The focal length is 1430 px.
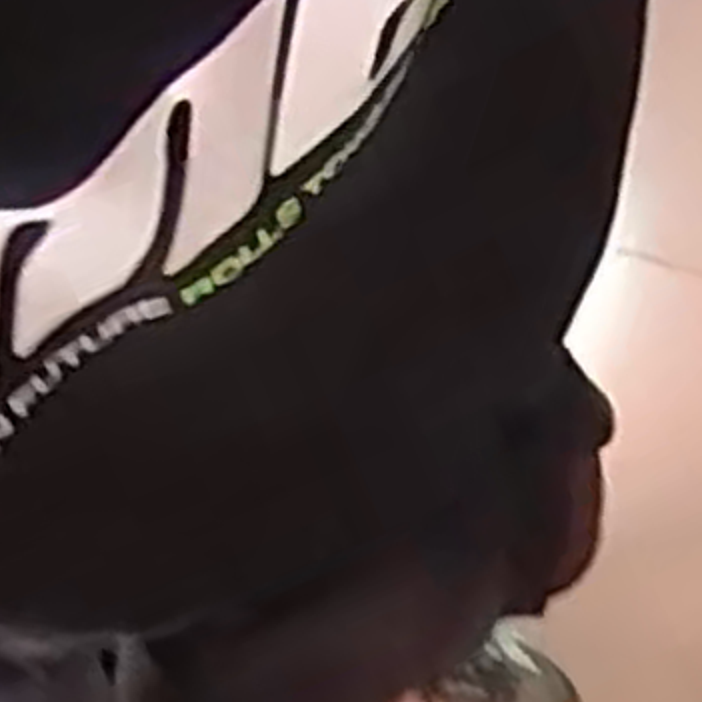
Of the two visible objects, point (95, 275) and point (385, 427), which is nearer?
point (95, 275)

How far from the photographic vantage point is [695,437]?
138.9 cm

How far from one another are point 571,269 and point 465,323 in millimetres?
52

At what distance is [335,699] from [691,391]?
91.4cm

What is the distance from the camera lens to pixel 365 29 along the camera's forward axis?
0.973 ft

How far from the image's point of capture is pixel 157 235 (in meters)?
0.283

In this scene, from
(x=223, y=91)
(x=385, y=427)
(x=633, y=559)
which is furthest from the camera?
(x=633, y=559)

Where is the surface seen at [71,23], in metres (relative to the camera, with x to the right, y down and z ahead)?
(-0.046, -0.054, 0.244)

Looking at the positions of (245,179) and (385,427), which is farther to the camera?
(385,427)

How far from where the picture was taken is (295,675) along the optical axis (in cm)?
52.5

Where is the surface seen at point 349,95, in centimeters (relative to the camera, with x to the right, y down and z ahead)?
(0.0, -5.3, 30.4)

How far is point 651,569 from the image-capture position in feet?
4.497

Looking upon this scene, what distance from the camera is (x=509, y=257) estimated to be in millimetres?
441

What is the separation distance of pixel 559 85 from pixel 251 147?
129 millimetres

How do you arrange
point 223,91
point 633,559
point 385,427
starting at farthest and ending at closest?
1. point 633,559
2. point 385,427
3. point 223,91

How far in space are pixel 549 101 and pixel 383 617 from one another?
0.226 metres

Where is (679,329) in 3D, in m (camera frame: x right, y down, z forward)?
(0.333, -0.023, 1.435)

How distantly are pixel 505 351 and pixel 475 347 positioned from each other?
19mm

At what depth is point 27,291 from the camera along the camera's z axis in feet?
0.896

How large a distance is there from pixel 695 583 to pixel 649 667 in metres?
0.092

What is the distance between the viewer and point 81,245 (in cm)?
27.2

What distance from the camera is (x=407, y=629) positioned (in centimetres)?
56.6

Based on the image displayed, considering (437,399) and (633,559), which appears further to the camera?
(633,559)
